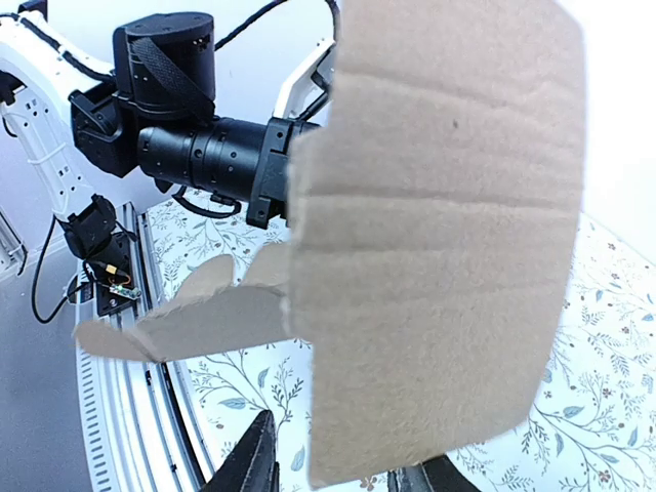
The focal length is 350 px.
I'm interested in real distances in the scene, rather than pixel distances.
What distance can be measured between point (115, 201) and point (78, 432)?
20.15 inches

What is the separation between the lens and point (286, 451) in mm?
316

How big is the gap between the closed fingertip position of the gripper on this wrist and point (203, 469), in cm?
31.0

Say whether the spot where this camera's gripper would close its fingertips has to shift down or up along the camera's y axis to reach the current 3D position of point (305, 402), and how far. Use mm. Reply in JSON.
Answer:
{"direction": "down", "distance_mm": 121}

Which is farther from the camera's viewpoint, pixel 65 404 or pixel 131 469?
pixel 65 404

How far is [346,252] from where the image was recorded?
0.05 meters

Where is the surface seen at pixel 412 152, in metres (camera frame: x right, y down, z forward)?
(0.012, -0.013, 0.049)

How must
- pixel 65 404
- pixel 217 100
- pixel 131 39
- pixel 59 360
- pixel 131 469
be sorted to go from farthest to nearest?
pixel 217 100 → pixel 59 360 → pixel 65 404 → pixel 131 469 → pixel 131 39

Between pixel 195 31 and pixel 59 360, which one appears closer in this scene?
pixel 195 31

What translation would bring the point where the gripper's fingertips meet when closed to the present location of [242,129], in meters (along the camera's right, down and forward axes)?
(-0.058, -0.128, 0.124)

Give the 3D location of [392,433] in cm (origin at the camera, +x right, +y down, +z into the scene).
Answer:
(1.2, 3.6, 5.9)

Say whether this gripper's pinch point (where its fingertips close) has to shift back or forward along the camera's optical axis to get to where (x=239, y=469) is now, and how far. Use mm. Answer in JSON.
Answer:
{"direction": "back", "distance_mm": 31}

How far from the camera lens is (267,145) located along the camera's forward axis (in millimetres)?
188

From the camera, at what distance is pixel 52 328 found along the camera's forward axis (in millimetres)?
442

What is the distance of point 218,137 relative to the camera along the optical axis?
214 mm

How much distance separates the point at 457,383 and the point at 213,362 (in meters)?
0.40

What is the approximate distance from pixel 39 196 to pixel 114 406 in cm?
49.9

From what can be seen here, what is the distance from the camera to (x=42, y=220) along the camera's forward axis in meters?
0.58

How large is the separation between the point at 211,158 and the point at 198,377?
0.29 m

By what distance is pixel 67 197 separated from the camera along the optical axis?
0.38 m

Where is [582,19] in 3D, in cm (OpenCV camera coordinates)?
(42.0, -37.1, 38.9)

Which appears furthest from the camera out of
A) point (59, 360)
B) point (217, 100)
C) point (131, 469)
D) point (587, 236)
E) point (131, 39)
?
point (217, 100)

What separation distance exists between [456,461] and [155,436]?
0.33 m

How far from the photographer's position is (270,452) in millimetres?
82

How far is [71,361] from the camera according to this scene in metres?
0.40

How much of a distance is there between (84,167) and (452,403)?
1.702 feet

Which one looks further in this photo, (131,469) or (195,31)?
(131,469)
